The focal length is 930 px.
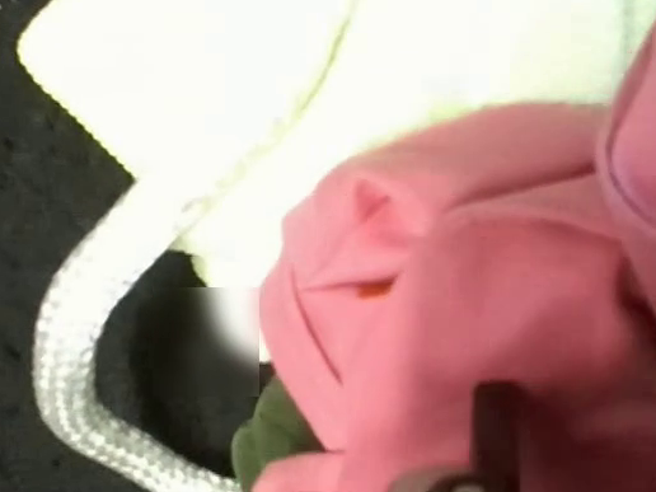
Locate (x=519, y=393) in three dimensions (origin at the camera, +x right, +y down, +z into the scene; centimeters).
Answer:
(3.1, 2.4, 14.9)

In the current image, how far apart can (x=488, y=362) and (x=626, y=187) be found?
0.127ft

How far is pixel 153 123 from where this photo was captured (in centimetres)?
26.0

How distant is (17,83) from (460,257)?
180 mm

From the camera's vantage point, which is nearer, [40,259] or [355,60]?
[355,60]

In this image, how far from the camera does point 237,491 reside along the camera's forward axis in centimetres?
29.9

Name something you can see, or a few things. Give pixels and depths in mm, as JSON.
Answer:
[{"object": "pink cloth", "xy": [553, 295], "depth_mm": 153}]

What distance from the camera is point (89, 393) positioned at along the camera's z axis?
0.823 feet

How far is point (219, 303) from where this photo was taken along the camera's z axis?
0.297m

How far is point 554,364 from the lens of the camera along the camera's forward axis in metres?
0.151

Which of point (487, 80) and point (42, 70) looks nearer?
point (487, 80)

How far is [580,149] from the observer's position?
168mm

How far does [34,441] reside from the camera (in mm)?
325

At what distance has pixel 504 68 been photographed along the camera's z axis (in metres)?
0.191

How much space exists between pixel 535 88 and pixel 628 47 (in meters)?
0.020

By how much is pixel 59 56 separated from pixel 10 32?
0.036m

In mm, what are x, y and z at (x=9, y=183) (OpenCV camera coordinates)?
(-93, -18, 302)

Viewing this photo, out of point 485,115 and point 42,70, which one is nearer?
point 485,115
